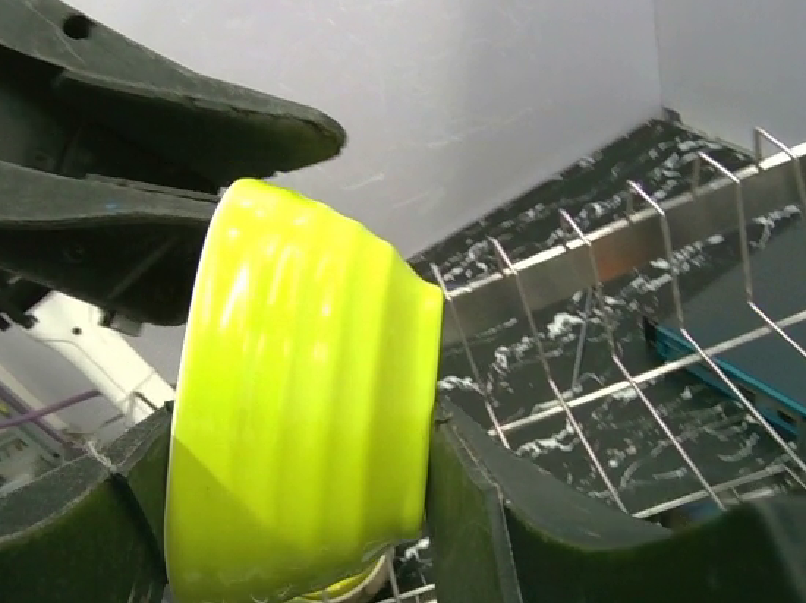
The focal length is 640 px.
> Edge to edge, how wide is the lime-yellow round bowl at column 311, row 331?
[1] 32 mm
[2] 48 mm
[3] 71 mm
[2] 48 mm
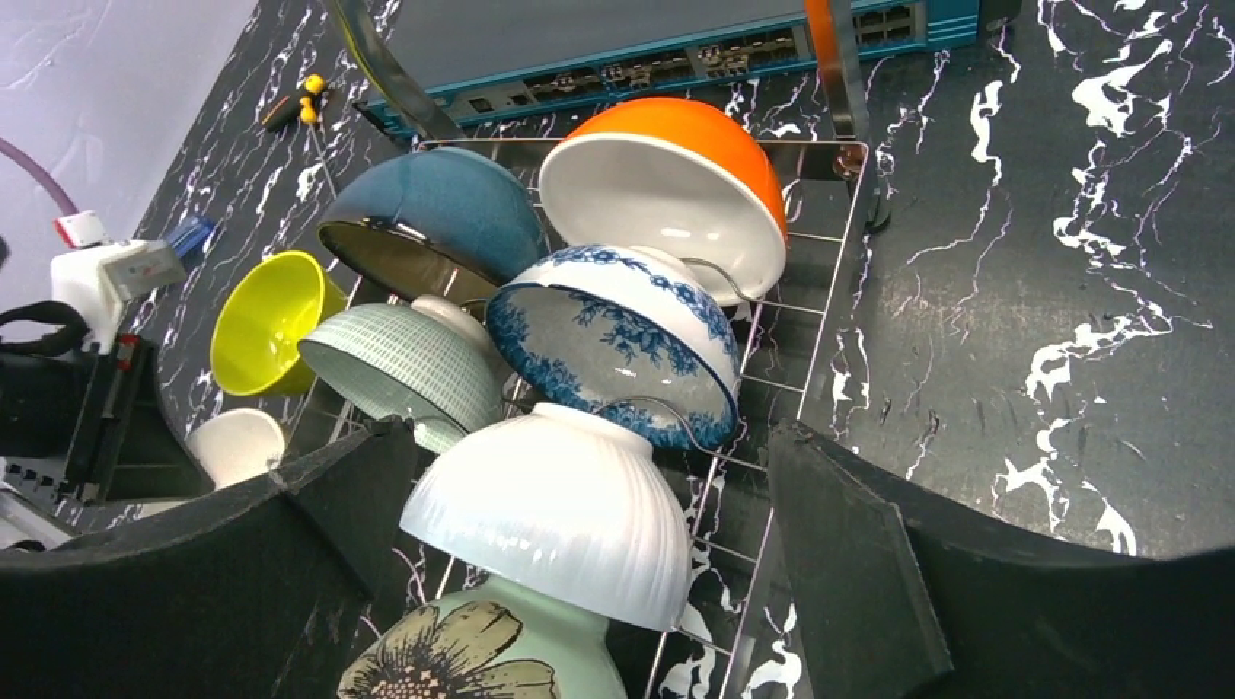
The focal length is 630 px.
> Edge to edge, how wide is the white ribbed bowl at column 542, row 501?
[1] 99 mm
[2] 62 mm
[1] 99 mm
